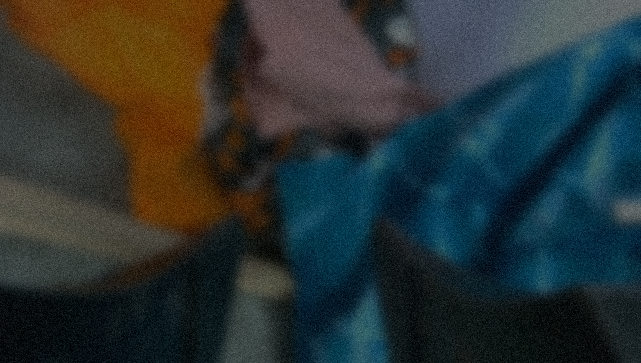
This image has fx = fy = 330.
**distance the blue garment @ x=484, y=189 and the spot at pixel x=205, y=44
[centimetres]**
Roughly 24.2 cm

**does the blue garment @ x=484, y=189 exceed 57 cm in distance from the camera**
No

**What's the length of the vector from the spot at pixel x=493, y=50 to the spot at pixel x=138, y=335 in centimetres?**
Roughly 49.4 cm

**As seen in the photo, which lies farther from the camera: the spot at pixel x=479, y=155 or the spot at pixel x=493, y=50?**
The spot at pixel x=493, y=50

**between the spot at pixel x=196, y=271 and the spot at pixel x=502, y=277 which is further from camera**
The spot at pixel x=502, y=277

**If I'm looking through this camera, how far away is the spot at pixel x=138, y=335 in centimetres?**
Roughly 6.5 cm

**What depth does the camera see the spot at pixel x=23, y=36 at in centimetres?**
Roughly 21.0 cm

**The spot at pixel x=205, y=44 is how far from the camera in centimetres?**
Roughly 23.9 cm

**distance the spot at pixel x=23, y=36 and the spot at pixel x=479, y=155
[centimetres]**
Roughly 32.1 cm

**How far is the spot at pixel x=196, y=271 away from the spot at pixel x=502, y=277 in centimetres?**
Roughly 23.8 cm

